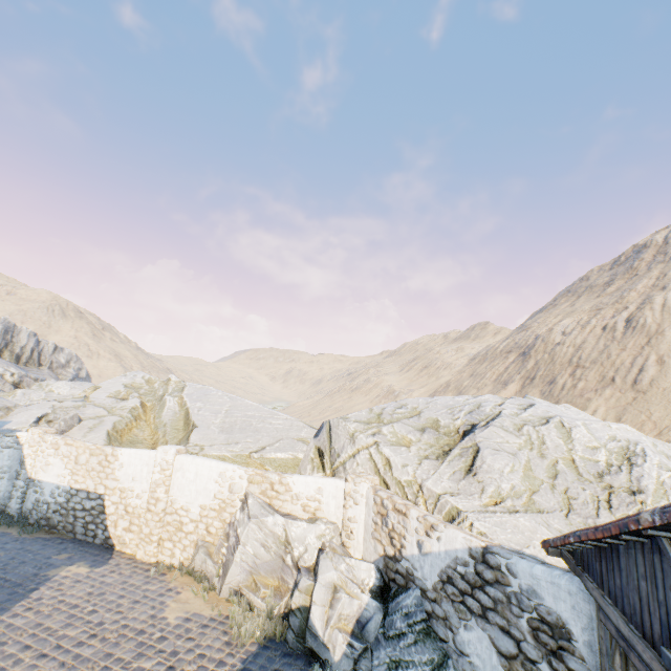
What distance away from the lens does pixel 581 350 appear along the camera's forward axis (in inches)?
1652

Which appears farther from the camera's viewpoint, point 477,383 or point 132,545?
point 477,383

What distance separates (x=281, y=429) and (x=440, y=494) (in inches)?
341

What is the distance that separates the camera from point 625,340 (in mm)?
38594

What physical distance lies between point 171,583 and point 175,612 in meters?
1.39

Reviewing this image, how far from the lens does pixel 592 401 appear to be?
108 ft

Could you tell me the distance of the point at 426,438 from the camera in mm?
11078

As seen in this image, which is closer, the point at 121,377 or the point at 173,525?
the point at 173,525

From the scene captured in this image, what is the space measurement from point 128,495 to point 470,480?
1058cm

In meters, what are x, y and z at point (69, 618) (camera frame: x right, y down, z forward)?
(-5.75, 6.12, 7.26)

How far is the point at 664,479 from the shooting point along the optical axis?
28.7 ft

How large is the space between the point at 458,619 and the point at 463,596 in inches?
15.5

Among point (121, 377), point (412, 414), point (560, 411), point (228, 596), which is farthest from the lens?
point (121, 377)

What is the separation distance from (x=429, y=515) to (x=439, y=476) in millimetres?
2200

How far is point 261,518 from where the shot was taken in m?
8.79

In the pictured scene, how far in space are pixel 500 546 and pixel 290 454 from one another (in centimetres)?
893

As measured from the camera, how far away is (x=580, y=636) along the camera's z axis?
13.1 ft

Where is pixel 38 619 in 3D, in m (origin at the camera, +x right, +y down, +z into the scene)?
(-6.33, 6.04, 7.14)

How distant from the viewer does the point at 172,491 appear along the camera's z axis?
34.3ft

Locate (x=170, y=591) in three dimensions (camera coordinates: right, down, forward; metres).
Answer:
(-4.21, 6.53, 8.55)

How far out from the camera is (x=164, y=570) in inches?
376

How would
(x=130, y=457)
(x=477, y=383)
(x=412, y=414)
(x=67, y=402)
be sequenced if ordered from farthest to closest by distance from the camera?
(x=477, y=383) → (x=67, y=402) → (x=412, y=414) → (x=130, y=457)

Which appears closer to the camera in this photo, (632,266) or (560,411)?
(560,411)
